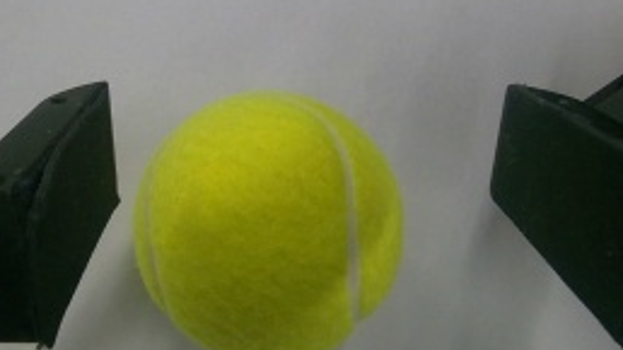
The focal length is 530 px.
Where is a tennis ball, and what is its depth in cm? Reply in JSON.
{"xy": [271, 225], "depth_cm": 10.4}
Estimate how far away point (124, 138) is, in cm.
17.1
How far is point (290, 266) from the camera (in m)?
0.104
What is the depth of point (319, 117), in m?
0.121
